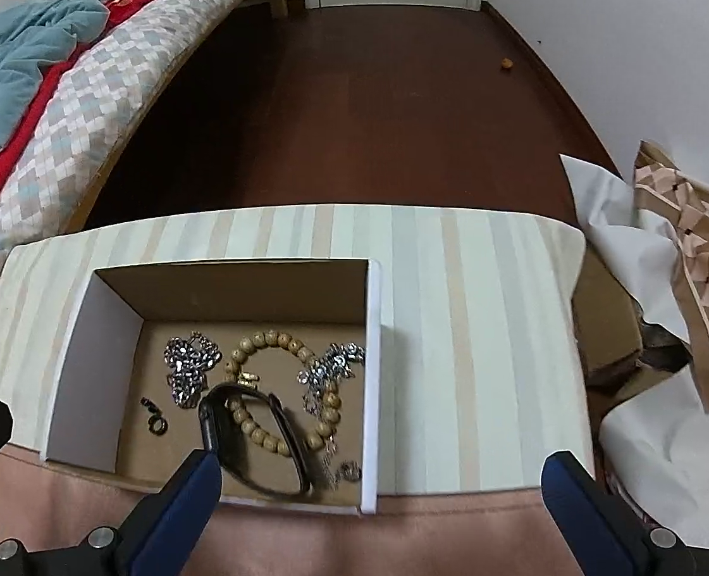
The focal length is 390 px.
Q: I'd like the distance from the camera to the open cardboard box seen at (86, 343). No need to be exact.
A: 19 centimetres
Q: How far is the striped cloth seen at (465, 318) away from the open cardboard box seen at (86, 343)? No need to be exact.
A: 25 centimetres
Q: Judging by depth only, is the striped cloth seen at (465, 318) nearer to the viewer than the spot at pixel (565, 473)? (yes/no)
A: no
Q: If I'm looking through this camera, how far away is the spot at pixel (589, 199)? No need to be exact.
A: 64 centimetres
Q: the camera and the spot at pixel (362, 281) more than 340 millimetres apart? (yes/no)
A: no
